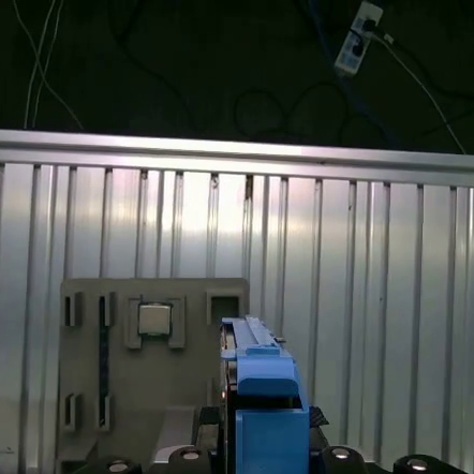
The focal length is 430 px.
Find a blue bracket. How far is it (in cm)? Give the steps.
Position in the image: (271, 437)
Edge pixels: (236, 414), (308, 407)
Apparent size = √((308 - 236)² + (414 - 407)²) = 72 px
Real size ≈ 2.0 cm
Distance from the camera = focal length · real size / apparent size = 430 · 2.0 / 72 = 11.9 cm
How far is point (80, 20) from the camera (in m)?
1.314
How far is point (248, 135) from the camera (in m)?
1.327
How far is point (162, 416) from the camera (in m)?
0.467
